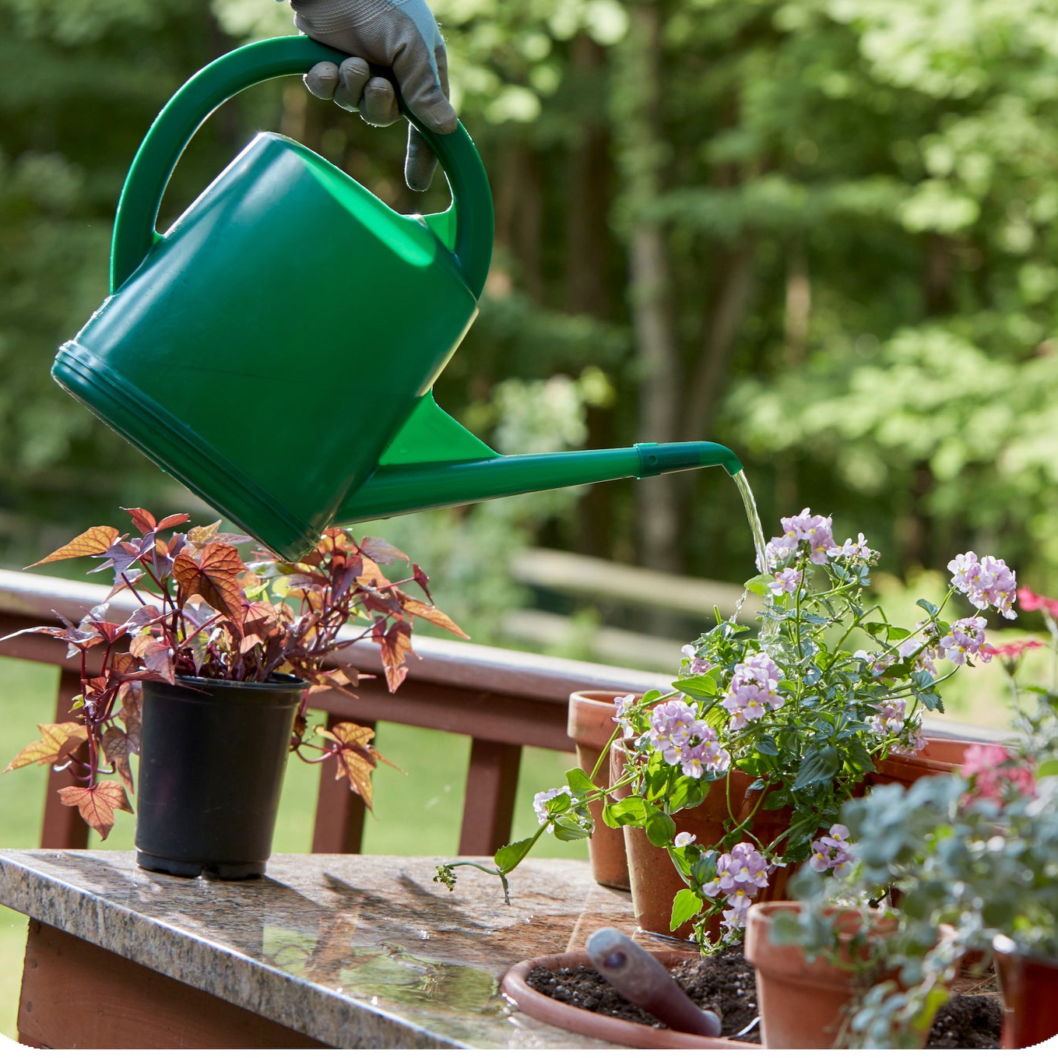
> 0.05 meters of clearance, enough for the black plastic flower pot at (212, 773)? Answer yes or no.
No
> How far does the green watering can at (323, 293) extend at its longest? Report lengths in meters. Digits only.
0.46
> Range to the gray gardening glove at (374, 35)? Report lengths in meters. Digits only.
1.42
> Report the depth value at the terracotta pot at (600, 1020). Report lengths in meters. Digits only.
1.24
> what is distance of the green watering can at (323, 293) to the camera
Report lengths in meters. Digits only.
1.35
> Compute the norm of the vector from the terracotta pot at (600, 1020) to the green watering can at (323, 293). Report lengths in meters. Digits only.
0.51
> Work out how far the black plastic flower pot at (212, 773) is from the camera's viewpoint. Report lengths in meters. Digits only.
1.51
